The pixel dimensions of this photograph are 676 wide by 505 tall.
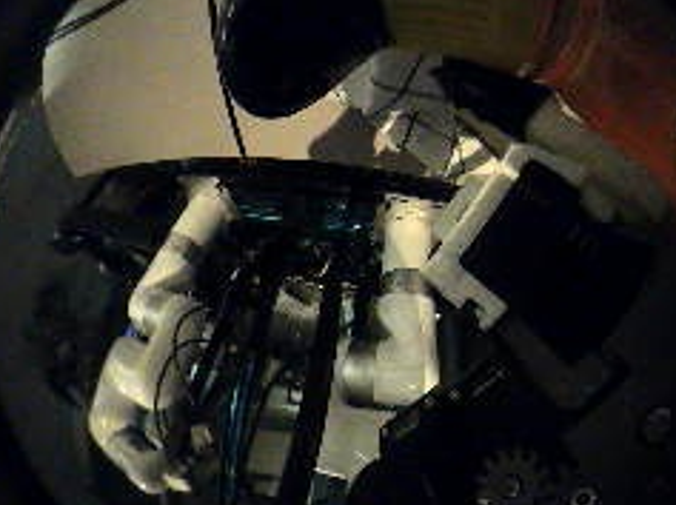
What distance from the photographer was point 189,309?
0.329 metres

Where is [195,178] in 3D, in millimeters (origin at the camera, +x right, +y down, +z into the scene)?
(-318, -164, 422)

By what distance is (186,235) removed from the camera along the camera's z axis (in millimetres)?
391

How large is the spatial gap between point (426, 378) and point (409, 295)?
4.89 inches

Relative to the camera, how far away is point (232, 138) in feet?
0.929

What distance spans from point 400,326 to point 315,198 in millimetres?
281

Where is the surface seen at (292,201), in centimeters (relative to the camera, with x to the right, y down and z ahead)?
(-9.3, -10.4, 43.2)

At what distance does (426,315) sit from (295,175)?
0.326 meters

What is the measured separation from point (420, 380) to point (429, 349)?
4.8 cm

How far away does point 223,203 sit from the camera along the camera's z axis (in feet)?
1.532

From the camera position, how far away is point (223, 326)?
1.160 feet

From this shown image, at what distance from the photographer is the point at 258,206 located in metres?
0.467

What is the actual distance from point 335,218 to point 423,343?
11.85 inches

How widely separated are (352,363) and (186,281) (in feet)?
1.172

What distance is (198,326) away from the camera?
33.3 centimetres

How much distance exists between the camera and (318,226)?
48.8 cm

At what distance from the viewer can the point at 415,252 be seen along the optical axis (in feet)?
1.142

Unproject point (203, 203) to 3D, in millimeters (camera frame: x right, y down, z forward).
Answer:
(-301, -109, 441)
